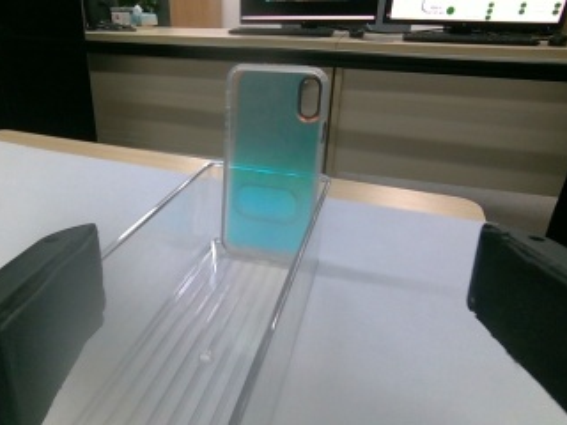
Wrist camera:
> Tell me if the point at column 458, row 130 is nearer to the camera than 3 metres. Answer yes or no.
Yes
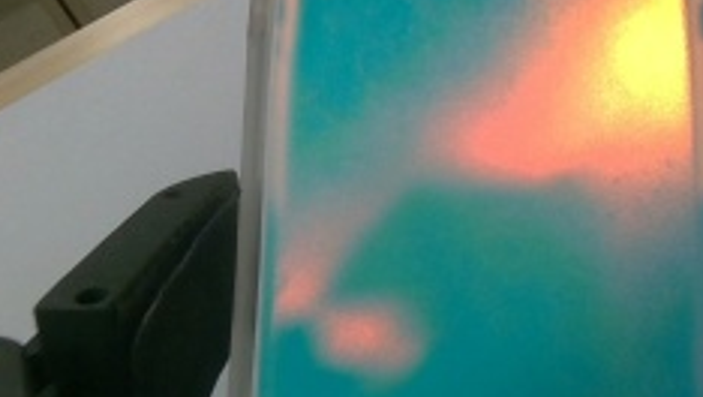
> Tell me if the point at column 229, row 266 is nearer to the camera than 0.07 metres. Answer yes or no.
No
